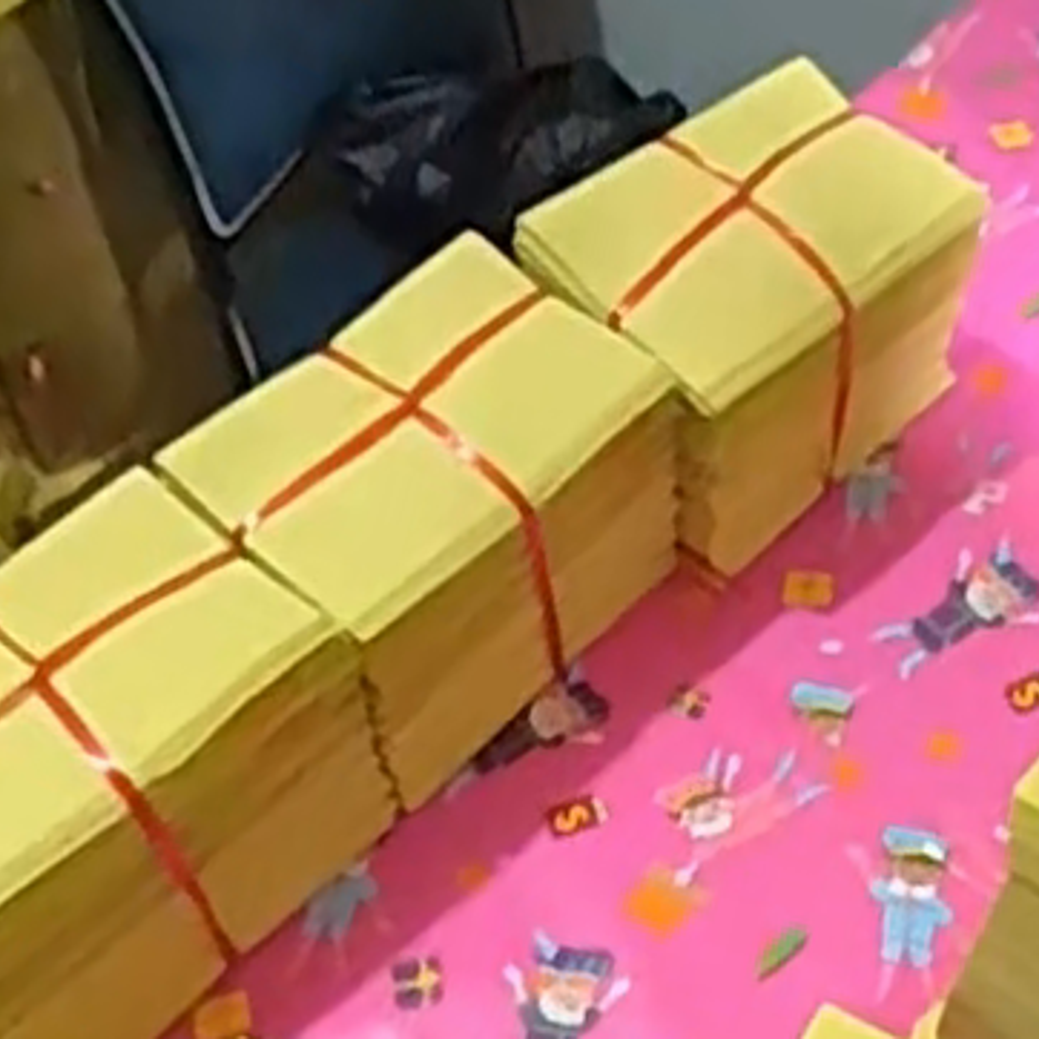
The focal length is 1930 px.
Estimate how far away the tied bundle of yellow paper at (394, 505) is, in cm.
78.0
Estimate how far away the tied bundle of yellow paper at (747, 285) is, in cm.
84.7
